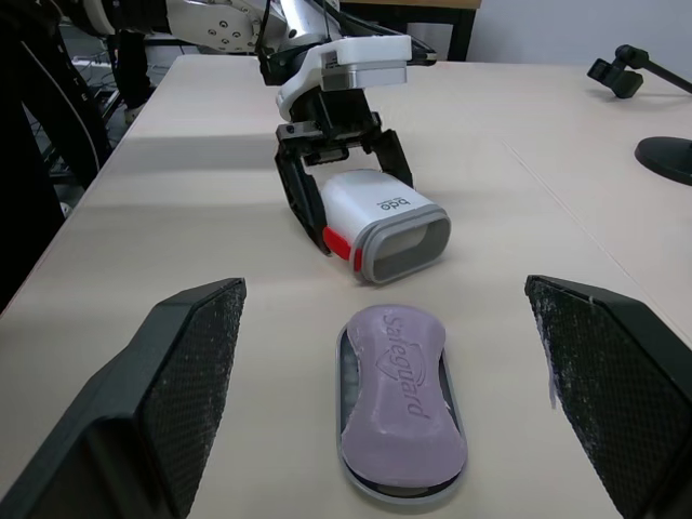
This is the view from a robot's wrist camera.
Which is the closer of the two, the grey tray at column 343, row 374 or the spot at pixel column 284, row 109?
the grey tray at column 343, row 374

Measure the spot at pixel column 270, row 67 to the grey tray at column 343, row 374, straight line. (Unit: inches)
9.8 in

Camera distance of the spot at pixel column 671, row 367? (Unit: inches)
2.4 in

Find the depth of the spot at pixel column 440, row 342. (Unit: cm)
21.8 cm

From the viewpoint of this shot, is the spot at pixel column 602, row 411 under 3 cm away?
no

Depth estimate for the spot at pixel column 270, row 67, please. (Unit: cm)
33.4 cm

